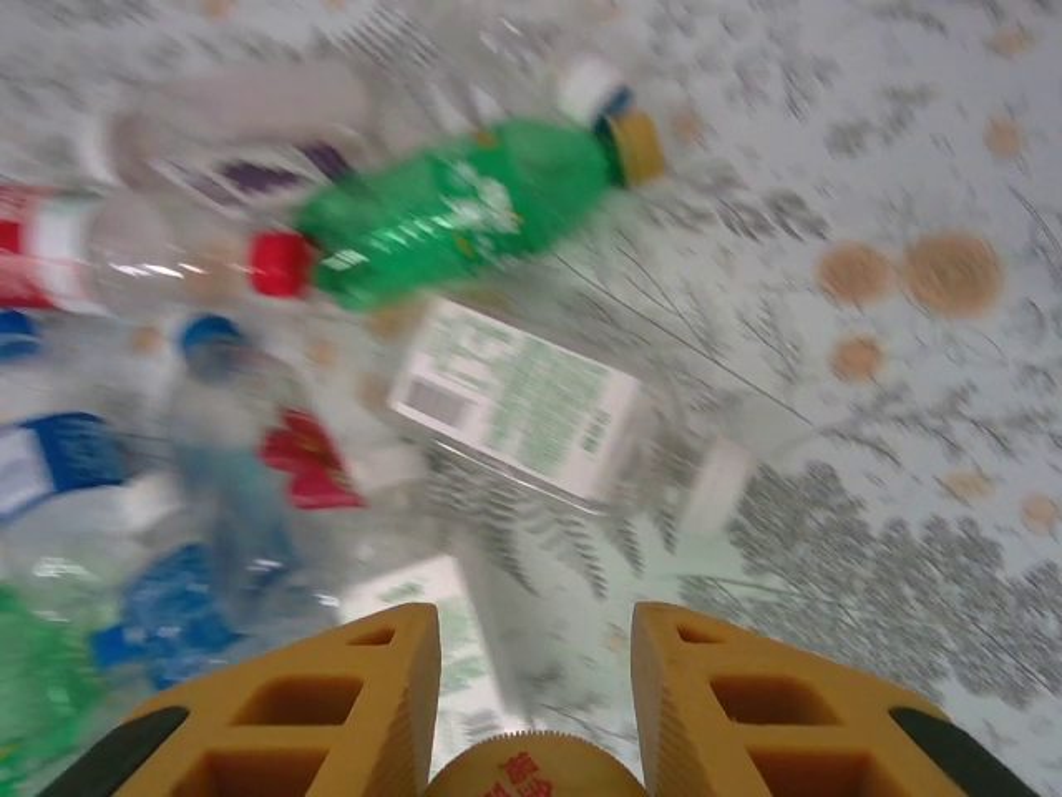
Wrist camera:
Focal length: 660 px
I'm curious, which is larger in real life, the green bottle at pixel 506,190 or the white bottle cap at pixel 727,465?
green bottle
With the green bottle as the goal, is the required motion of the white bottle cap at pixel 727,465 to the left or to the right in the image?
left
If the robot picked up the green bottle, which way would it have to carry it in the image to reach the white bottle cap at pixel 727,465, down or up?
down
